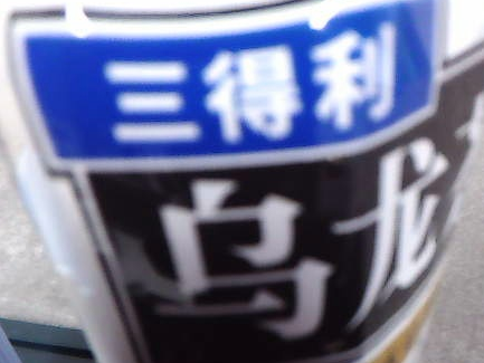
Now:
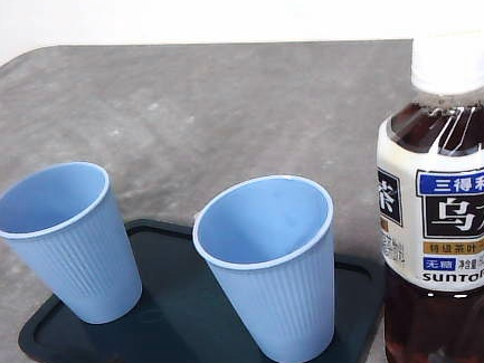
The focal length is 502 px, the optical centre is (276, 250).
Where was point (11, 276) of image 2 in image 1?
out of view
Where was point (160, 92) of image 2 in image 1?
out of view
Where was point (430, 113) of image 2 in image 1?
out of view
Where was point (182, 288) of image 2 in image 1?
out of view
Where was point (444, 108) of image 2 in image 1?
out of view
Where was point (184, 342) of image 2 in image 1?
out of view
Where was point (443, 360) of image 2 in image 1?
on the gripper
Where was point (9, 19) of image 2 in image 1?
out of view
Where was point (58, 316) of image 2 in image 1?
out of view
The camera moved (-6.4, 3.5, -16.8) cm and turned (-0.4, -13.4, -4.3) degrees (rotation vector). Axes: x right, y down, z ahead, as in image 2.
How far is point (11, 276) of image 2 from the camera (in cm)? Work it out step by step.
Match in image 1: out of view, so can't triangulate
Depth ~ 45.8 cm
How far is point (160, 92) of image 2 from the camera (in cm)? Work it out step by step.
Match in image 1: out of view, so can't triangulate
Depth ~ 68.4 cm
